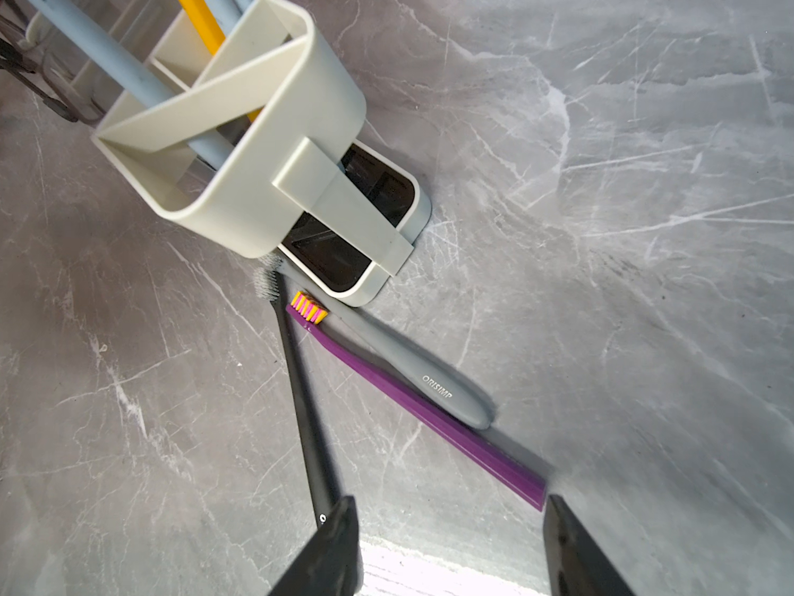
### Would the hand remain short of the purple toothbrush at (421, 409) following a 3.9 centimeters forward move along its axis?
Yes.

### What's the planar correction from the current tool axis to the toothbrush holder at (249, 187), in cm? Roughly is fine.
Left 7 centimeters, then up 7 centimeters.

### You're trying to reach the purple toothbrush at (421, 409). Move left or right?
Left.

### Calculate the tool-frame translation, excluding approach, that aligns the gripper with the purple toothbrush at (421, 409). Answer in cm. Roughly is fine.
Left 2 centimeters, then down 4 centimeters.

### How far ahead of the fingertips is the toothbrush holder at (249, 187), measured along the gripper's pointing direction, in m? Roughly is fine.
Approximately 0.07 meters.

